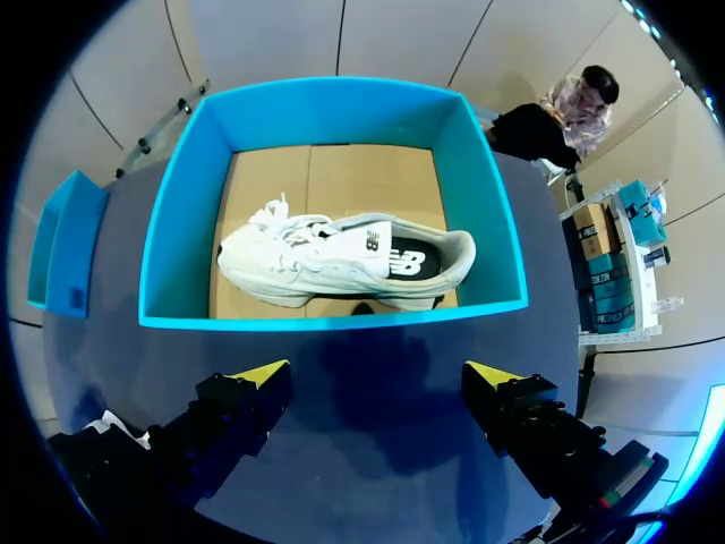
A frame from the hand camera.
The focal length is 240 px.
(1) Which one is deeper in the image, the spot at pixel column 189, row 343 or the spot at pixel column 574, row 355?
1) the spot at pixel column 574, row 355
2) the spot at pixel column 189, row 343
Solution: 1) the spot at pixel column 574, row 355
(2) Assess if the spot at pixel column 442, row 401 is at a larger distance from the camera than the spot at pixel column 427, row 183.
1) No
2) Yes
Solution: 1) No
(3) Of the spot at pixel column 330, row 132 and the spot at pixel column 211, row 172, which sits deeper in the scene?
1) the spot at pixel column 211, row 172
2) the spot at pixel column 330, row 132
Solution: 2) the spot at pixel column 330, row 132
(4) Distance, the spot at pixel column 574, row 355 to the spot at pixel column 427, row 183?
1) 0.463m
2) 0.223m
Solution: 1) 0.463m
